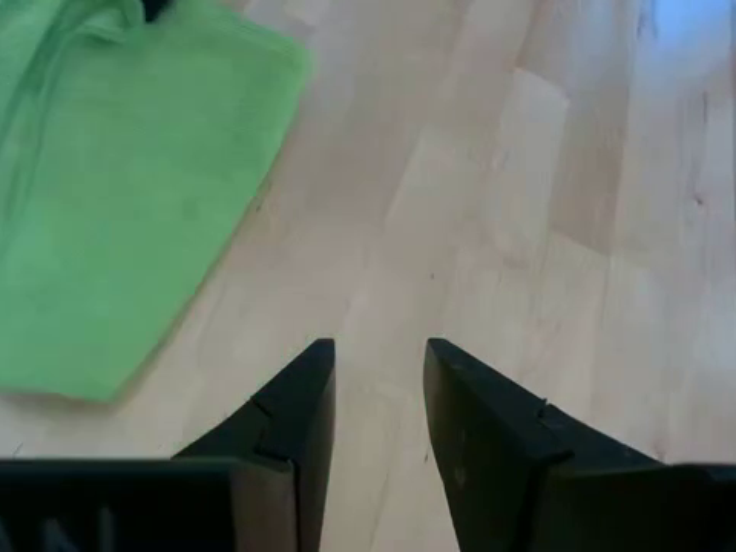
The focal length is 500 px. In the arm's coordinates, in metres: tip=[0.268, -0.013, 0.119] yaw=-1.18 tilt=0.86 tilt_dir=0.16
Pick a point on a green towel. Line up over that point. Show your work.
Green towel: at (69, 215)
Going straight down, the gripper lands at: (286, 451)
Gap right in the picture ≈ -0.111 m
Gap up in the picture ≈ 0.104 m
Picture right, in the arm's axes = (cos(yaw), sin(yaw)) = (cos(-1.18), sin(-1.18)) = (0.381, -0.925)
Picture up, in the arm's axes = (-sin(yaw), cos(yaw)) = (0.925, 0.381)
Move = gap right · picture right + gap up · picture up = -0.111 · (0.381, -0.925) + 0.104 · (0.925, 0.381) = (0.054, 0.142) m
Target = tip + move = (0.268, -0.013) + (0.054, 0.142) = (0.322, 0.129) m
Length of the move = √(0.054² + 0.142²) = 0.152 m
Lined up before moving (within 0.02 m)? 0.152 ≥ 0.02, so no
